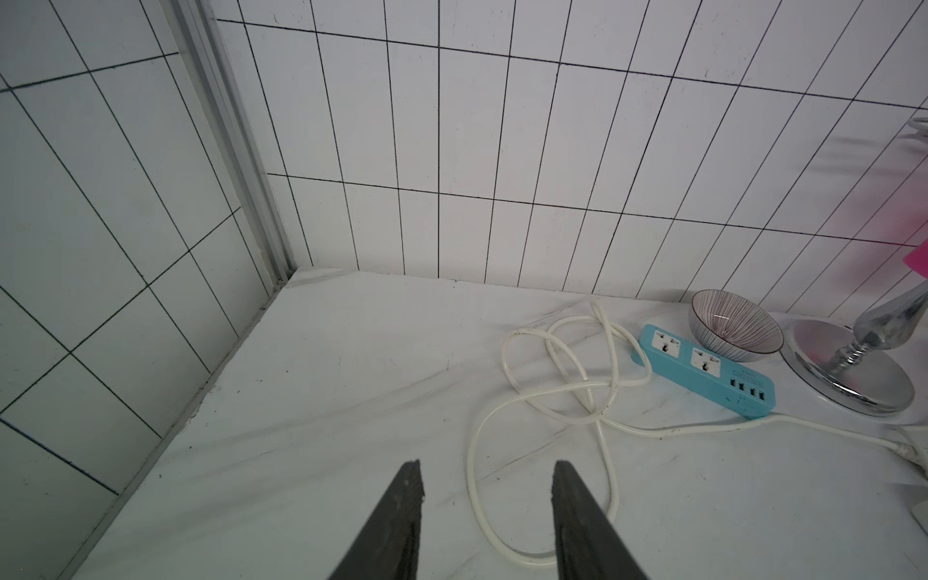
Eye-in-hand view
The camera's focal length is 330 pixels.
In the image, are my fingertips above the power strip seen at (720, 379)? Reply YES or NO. NO.
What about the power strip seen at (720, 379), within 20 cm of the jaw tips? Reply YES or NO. NO.
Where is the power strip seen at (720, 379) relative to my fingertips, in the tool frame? Right 29.1 cm; down 17.9 cm; forward 24.5 cm.
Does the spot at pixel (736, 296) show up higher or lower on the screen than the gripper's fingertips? Higher.
